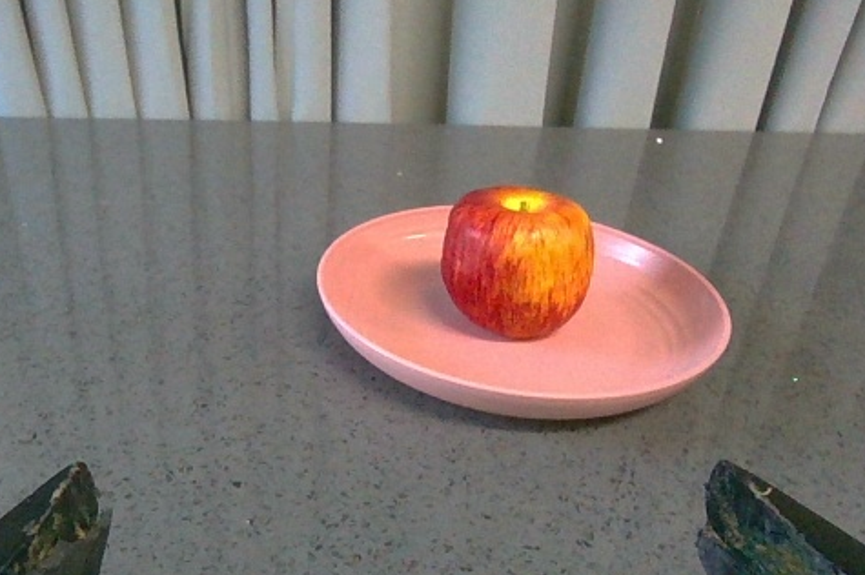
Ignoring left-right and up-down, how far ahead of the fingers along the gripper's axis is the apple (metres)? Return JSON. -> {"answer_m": 0.213}
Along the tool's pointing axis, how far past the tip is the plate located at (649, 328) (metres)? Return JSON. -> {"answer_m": 0.229}
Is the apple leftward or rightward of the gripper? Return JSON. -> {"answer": "right"}
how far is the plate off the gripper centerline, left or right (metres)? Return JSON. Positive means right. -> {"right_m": 0.151}
